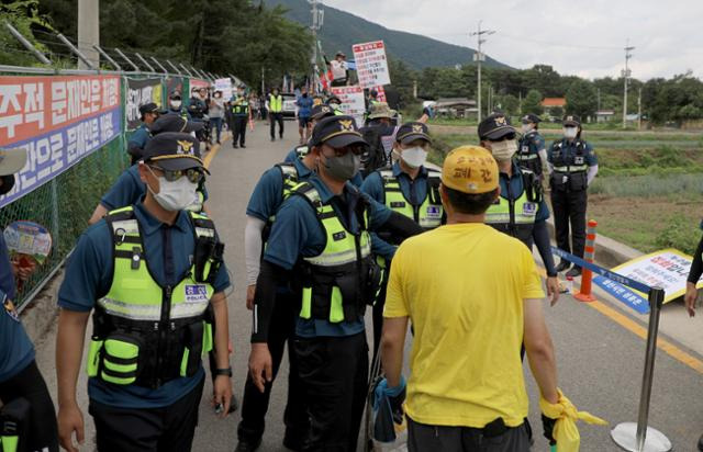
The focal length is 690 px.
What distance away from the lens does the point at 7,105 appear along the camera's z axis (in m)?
5.14

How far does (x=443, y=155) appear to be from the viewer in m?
22.3

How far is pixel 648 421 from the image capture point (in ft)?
15.6

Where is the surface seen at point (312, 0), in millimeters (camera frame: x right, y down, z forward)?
(-2668, -15443, 47344)

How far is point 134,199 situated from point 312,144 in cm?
158

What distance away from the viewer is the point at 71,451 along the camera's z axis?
2.93 metres

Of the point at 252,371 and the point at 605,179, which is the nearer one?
the point at 252,371

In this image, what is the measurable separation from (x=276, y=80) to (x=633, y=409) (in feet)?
225

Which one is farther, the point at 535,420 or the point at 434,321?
the point at 535,420

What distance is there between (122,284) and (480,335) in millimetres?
1422

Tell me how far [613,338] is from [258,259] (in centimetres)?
361

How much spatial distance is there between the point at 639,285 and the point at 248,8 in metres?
61.9

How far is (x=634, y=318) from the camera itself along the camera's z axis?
6914 millimetres

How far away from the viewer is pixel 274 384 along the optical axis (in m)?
5.31

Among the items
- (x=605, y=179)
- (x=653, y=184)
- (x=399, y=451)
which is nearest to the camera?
(x=399, y=451)

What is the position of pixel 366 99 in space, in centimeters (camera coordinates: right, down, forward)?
(40, -339, 1852)

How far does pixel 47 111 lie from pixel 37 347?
2194 millimetres

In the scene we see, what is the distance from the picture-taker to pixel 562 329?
21.5 ft

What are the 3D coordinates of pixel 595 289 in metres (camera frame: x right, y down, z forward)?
(2.85, 0.74, 8.07)

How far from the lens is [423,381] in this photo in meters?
2.67

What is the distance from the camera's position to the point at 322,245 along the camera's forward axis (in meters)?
3.48

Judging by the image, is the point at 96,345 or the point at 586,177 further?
the point at 586,177

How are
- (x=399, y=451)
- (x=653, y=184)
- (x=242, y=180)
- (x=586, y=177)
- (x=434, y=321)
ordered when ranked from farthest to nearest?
1. (x=653, y=184)
2. (x=242, y=180)
3. (x=586, y=177)
4. (x=399, y=451)
5. (x=434, y=321)
